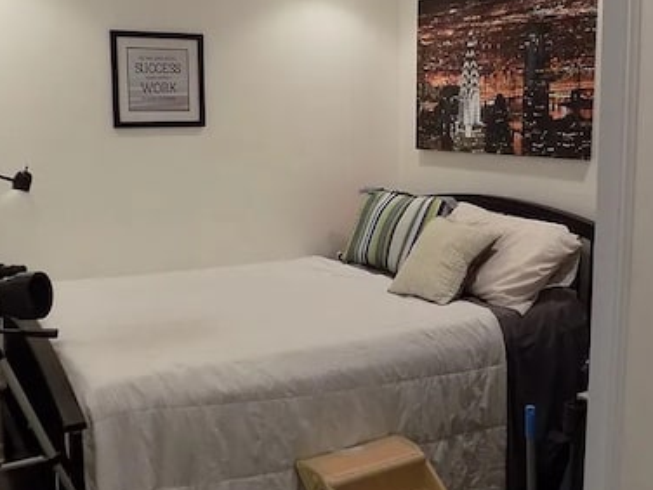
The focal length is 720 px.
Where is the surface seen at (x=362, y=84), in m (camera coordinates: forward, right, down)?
(4.06, 0.20, -0.92)

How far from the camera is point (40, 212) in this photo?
3.32 m

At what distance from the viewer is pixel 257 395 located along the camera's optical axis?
219 cm

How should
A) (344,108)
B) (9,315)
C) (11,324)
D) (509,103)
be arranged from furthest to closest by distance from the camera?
(344,108) > (509,103) > (11,324) > (9,315)

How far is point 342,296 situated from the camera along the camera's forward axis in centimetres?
305

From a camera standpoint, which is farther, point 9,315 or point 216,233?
point 216,233

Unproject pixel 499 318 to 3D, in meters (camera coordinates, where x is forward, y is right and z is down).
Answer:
(2.69, 0.65, 0.27)

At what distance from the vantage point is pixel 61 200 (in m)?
3.37

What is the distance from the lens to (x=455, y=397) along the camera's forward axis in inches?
99.8

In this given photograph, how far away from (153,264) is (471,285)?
161 cm

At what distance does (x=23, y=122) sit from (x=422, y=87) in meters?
2.05

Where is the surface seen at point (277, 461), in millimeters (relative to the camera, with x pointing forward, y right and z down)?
(2212, -149, 651)

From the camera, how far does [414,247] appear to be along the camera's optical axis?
126 inches

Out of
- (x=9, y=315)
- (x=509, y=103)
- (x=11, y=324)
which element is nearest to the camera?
(x=9, y=315)

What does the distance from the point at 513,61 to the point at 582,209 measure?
0.78 metres

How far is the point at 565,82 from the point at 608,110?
2.50m

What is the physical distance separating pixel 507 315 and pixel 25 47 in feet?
7.84

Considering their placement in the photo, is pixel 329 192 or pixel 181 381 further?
pixel 329 192

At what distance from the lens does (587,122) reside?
3013 mm

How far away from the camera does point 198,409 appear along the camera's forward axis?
2105 mm

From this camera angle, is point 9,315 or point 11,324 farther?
point 11,324

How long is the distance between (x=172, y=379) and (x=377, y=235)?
165 centimetres

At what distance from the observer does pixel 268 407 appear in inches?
86.8
